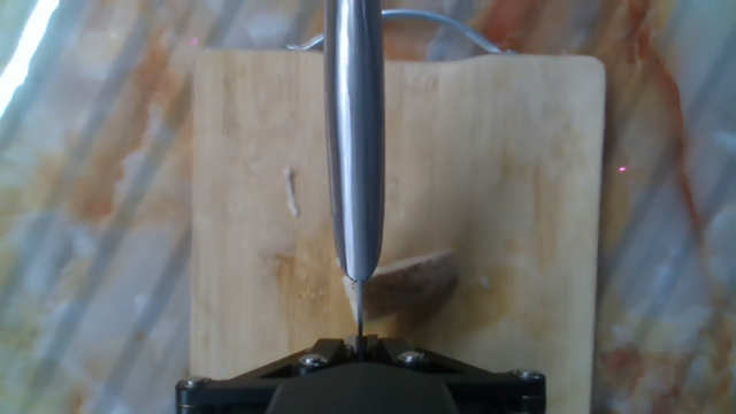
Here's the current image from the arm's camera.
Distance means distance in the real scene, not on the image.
Measure the straight-line distance from the spot at x=316, y=244 to the spot at x=4, y=145. Use a full sentence.
The spot at x=316, y=244 and the spot at x=4, y=145 sit about 19.0 cm from each other.
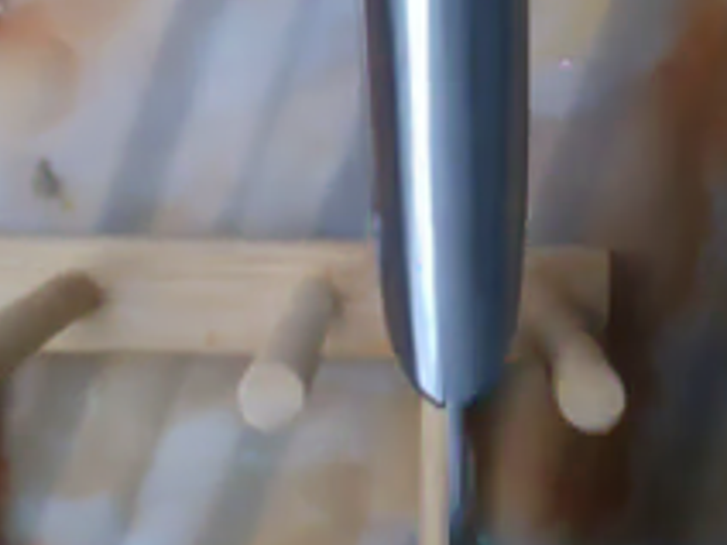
Measure the straight-line distance from the spot at x=718, y=83 to the spot at x=639, y=90. Use a full sentence.
The spot at x=718, y=83 and the spot at x=639, y=90 sit about 1.6 cm from each other.
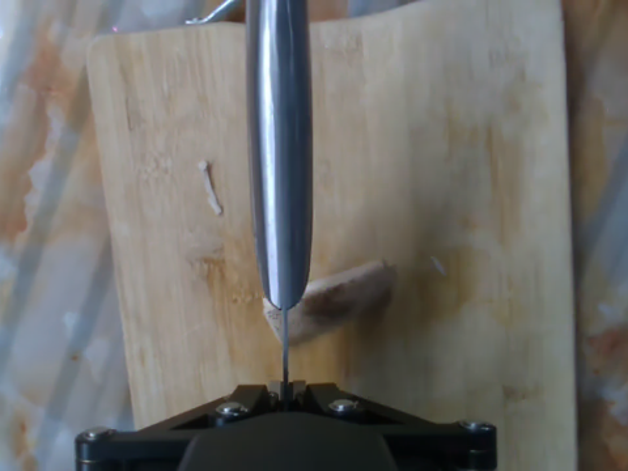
Measure the straight-line distance from the spot at x=482, y=169 to the spot at x=242, y=122. Use a full sentence.
The spot at x=482, y=169 and the spot at x=242, y=122 sit about 12.3 cm from each other.
